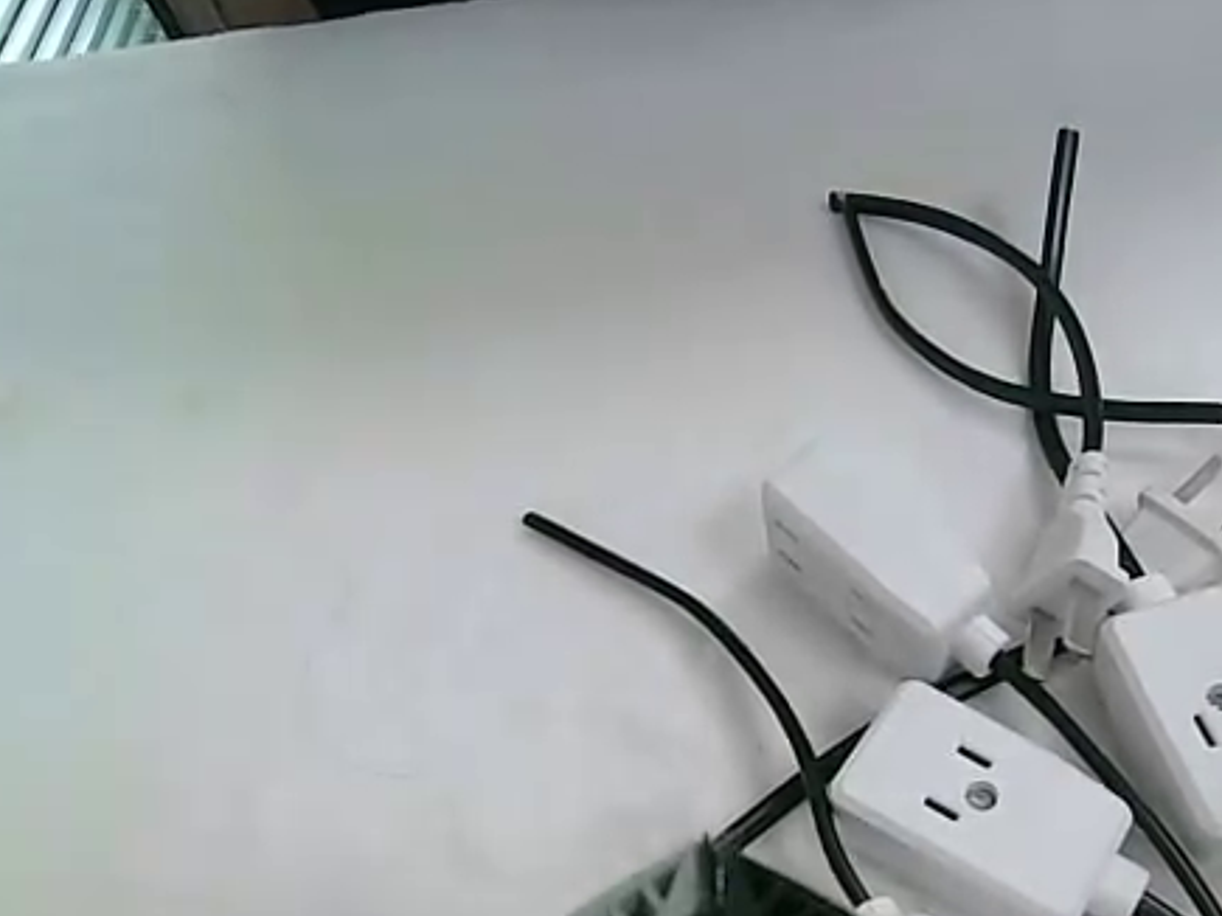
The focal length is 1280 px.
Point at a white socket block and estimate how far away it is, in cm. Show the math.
Location: (987, 819)
Endpoints: (858, 750), (1132, 904)
Size in the image = √((1132 − 858)² + (904 − 750)²) = 314 px
Real size ≈ 5.0 cm
Depth = focal length × real size / size in the image = 1280 × 5.0 / 314 = 20.4 cm
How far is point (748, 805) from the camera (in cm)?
22.6
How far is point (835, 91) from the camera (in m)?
0.293
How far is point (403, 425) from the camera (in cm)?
26.5
